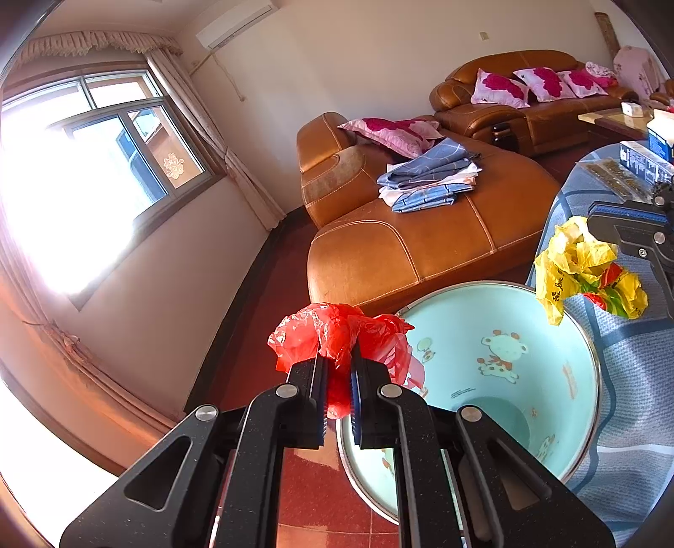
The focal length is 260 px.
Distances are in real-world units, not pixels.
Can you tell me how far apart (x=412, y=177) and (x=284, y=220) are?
2005mm

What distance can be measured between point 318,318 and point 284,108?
259.4 cm

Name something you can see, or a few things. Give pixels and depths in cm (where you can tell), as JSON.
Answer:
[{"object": "red plastic bag", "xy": [337, 332], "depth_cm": 11.0}, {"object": "basin", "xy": [581, 421]}]

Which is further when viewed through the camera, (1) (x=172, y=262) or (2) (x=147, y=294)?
(1) (x=172, y=262)

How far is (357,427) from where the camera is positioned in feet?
0.232

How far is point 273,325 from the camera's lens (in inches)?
58.55

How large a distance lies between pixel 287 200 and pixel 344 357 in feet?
8.858

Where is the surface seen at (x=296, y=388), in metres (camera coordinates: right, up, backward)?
(-0.013, -0.036, -0.079)

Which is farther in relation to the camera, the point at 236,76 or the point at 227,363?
the point at 236,76

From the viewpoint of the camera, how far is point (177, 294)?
133.7cm

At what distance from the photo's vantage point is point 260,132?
2209 millimetres

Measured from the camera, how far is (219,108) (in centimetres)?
203.2

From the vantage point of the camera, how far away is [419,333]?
0.264 meters

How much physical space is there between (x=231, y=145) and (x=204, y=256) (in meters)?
1.373

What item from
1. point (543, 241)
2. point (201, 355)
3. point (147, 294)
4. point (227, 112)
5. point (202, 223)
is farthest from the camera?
point (227, 112)

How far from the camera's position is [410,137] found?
1225 millimetres

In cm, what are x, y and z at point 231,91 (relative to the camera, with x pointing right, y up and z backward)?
(-104.6, 183.6, -193.2)

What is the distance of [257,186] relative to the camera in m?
2.321
